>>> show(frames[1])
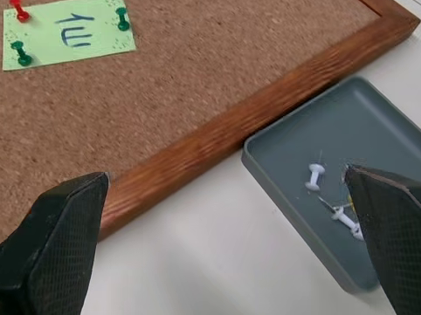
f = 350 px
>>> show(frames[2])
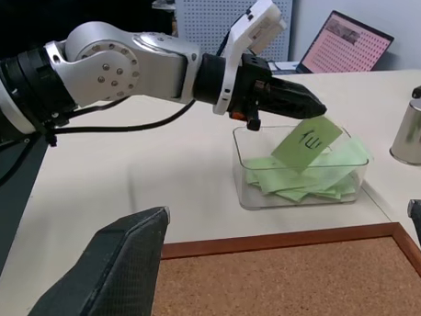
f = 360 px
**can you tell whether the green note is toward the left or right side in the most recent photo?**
Right.

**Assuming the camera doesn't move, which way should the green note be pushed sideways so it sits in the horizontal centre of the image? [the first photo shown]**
Right.

